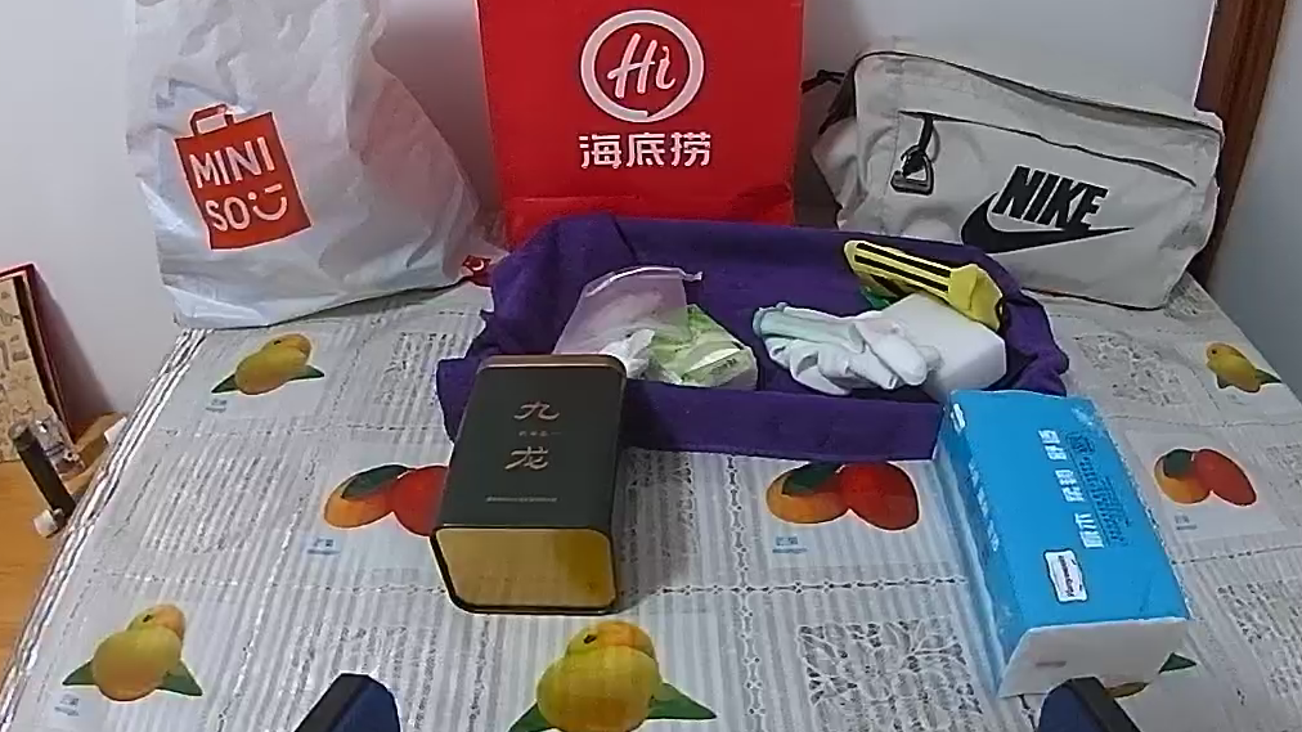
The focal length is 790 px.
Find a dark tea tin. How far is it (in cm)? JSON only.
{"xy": [534, 501], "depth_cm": 32.8}
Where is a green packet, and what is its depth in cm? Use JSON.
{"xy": [701, 346], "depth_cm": 46.5}
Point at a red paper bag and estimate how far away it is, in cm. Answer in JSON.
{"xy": [643, 70], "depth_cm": 50.0}
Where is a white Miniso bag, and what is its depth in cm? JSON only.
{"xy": [270, 108], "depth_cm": 39.5}
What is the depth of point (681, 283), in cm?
53.0
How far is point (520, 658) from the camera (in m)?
0.34
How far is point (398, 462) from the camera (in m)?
0.43
